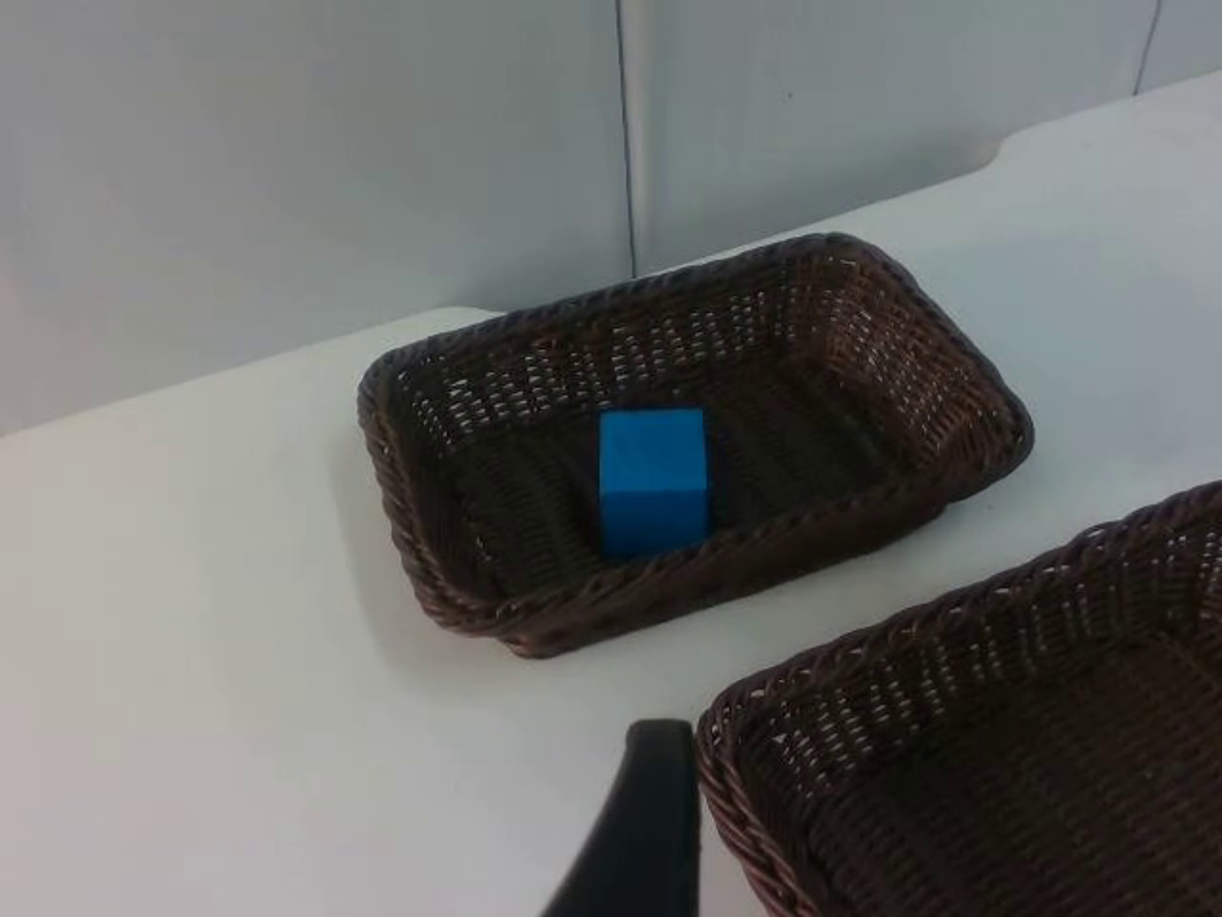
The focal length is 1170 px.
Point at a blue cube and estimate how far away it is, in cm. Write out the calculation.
Position in the image: (652, 449)
Opposite edges: (600, 483), (707, 483)
Span in the image = 707 - 600 = 107 px
Actual span ≈ 4.8 cm
Distance from the camera = focal length * actual span / span in the image = 1170 * 4.8 / 107 = 52.5 cm
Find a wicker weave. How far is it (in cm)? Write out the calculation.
Position in the image: (854, 415)
Opposite edges: (392, 527), (972, 347)
Span in the image = sqrt((972 - 392)^2 + (527 - 347)^2) = 607 px
Actual span ≈ 29.4 cm
Distance from the camera = focal length * actual span / span in the image = 1170 * 29.4 / 607 = 56.7 cm
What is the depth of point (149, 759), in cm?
52.3
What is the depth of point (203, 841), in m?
0.494
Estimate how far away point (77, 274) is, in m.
0.626
